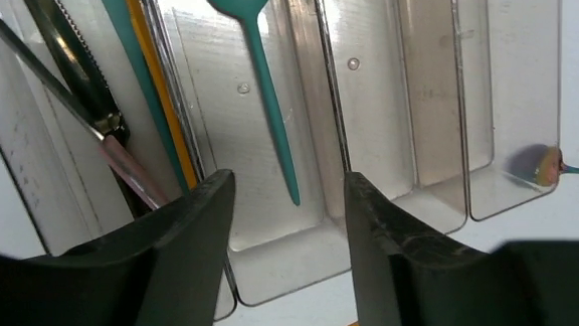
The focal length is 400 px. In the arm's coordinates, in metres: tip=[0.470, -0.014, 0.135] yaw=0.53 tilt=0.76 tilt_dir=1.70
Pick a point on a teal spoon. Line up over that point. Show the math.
Teal spoon: pixel (254, 41)
Going straight down, the gripper lands at: (232, 127)
Offset right in the image ≈ 0.013 m
Offset up in the image ≈ 0.055 m
Image right, in the arm's axes = (cos(yaw), sin(yaw)) = (cos(0.53), sin(0.53)) = (0.863, 0.506)
Image up, in the arm's axes = (-sin(yaw), cos(yaw)) = (-0.506, 0.863)
Move = offset right × image right + offset up × image up = 0.013 × (0.863, 0.506) + 0.055 × (-0.506, 0.863) = (-0.017, 0.054) m
Goal = tip + move = (0.470, -0.014) + (-0.017, 0.054) = (0.453, 0.040) m
Length of the move = √((-0.017)² + 0.054²) = 0.057 m
Lined up before moving (within 0.02 m)? 0.057 ≥ 0.02, so no
